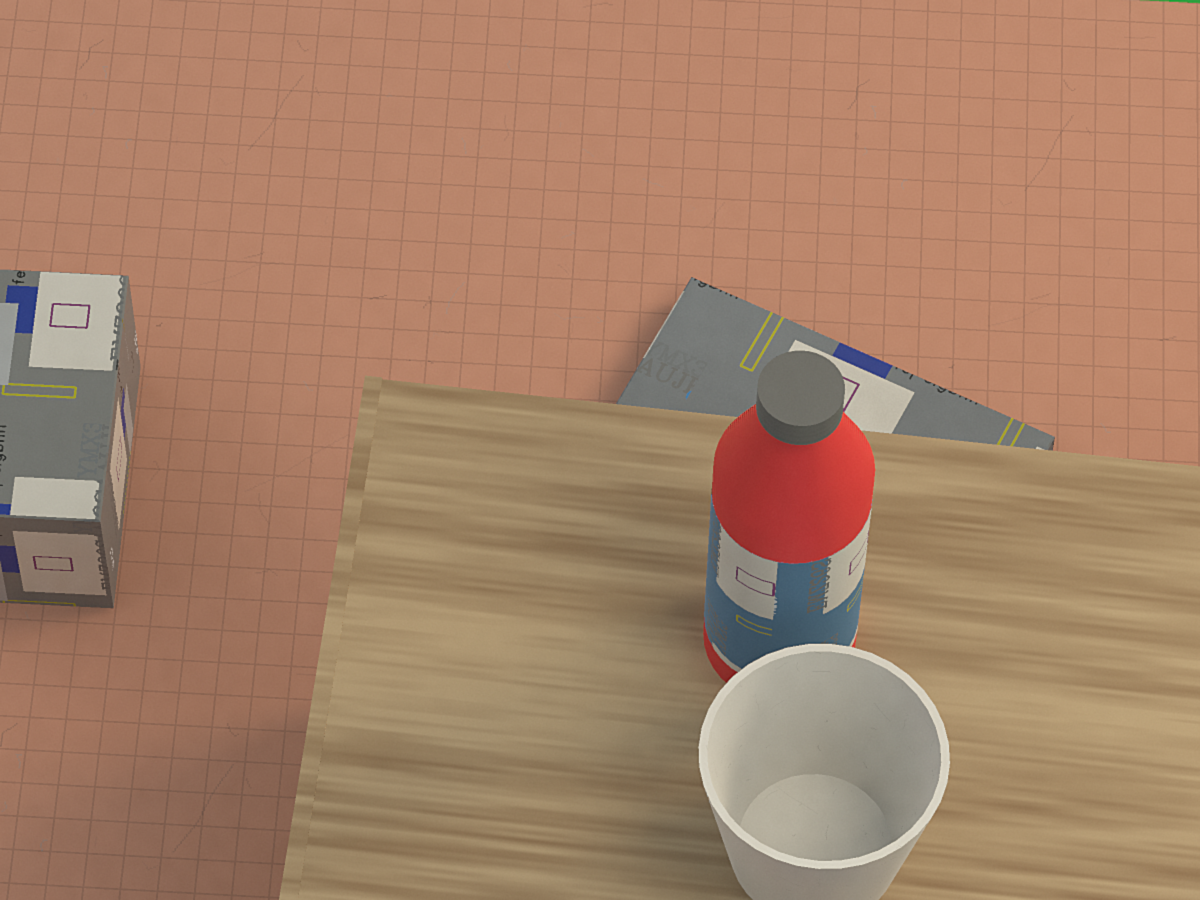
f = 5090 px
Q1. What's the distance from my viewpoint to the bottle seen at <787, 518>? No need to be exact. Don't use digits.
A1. One hundred seventy-six centimetres

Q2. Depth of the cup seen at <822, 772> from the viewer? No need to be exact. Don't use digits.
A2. One hundred eighty-six centimetres

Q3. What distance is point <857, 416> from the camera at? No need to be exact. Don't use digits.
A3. Two hundred twenty-two centimetres

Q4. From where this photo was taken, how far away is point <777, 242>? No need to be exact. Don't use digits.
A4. Two hundred twenty-nine centimetres

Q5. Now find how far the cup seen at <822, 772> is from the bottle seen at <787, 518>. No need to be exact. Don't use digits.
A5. Thirteen centimetres

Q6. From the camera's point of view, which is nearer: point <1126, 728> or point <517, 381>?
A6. Point <1126, 728>

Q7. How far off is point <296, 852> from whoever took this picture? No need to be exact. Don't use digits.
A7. One hundred eighty-five centimetres

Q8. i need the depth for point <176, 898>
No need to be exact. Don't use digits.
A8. Two hundred twelve centimetres

